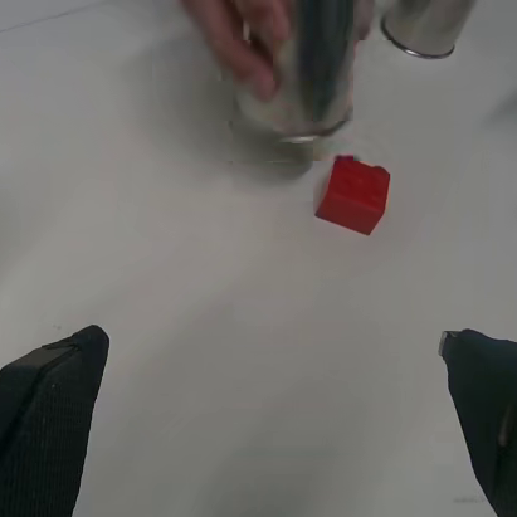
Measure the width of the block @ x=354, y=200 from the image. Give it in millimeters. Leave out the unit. 31
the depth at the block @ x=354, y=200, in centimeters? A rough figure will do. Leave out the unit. 25
